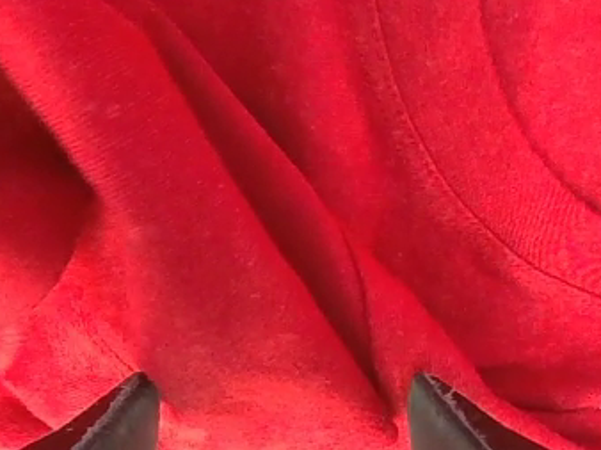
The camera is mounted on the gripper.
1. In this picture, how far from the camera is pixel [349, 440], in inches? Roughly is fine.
6 in
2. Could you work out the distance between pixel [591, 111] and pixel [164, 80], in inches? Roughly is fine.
3 in
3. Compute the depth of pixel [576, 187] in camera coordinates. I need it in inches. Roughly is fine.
6 in
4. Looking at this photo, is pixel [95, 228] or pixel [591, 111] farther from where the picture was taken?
pixel [591, 111]
